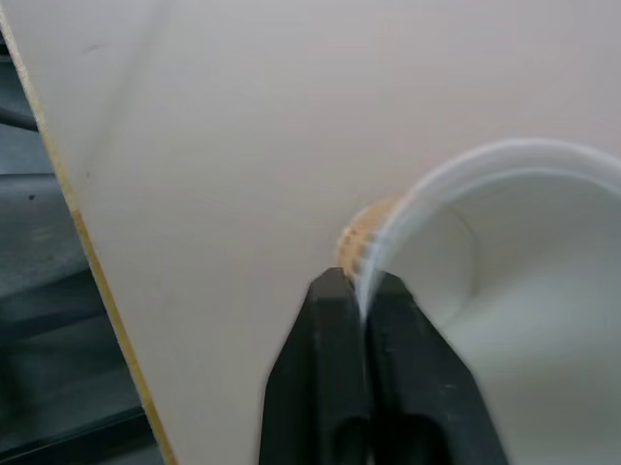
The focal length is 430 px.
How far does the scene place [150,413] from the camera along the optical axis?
0.165m

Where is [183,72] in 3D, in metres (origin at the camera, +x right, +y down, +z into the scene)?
(-0.051, -0.064, 0.170)

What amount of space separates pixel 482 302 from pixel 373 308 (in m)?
0.066

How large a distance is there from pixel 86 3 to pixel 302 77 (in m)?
0.089

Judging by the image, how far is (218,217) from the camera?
171 mm

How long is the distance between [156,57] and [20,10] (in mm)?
54

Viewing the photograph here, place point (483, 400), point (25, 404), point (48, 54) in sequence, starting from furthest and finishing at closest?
point (25, 404) → point (48, 54) → point (483, 400)

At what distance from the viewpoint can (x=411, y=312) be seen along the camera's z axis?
0.070 metres

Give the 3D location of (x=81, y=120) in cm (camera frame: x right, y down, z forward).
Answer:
(-9.0, -4.4, 16.6)

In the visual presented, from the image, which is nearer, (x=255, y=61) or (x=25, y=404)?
(x=255, y=61)

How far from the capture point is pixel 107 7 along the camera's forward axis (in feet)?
0.546

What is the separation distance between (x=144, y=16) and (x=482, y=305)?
163 millimetres

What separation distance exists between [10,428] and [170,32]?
916 mm

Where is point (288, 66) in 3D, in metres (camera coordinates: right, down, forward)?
(-0.009, -0.067, 0.174)

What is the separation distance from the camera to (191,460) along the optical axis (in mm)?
164

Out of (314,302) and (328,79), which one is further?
(328,79)

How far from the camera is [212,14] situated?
0.560ft

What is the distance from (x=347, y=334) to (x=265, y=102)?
0.129 meters

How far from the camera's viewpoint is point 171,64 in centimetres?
16.9

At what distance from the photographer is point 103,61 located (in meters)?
0.167

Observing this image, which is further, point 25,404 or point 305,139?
point 25,404

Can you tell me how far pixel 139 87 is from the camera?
16.8 cm

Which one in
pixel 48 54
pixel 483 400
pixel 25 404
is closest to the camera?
pixel 483 400
